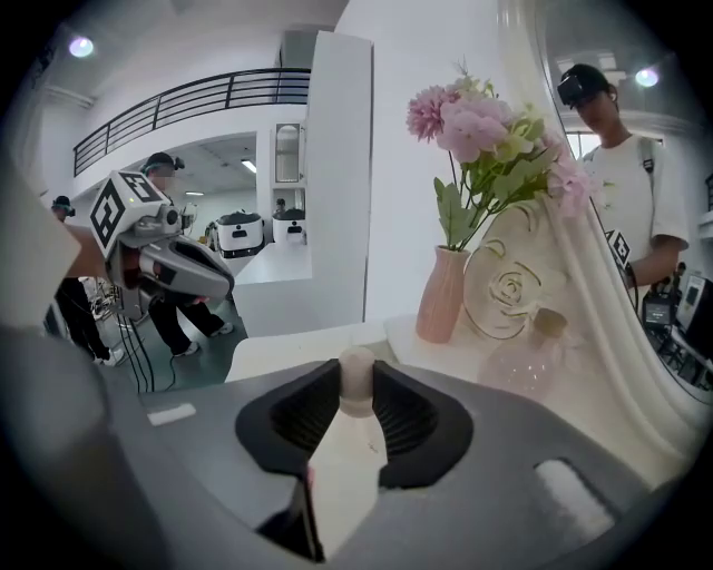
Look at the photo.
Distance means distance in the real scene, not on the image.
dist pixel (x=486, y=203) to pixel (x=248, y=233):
2.17 m
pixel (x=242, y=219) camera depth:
1.69 m
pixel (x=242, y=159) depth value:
2.88 m
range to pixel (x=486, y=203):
0.13 m
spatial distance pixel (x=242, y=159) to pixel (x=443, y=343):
4.72 m
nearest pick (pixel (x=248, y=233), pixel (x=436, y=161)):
pixel (x=436, y=161)
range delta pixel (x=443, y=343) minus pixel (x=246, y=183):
-2.96 m
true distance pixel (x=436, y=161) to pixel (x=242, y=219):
2.10 m
